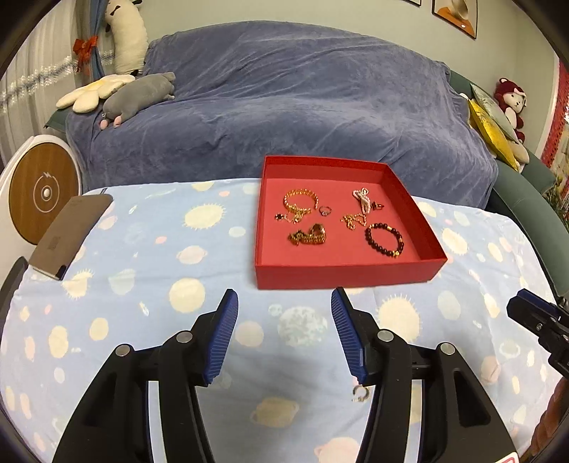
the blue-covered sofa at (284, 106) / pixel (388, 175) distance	58.8 cm
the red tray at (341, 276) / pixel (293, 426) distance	16.5 cm
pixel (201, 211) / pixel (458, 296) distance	42.4 cm
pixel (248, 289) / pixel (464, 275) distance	33.4 cm
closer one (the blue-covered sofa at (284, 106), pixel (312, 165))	pixel (312, 165)
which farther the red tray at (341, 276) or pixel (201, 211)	pixel (201, 211)
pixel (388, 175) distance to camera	37.9 cm
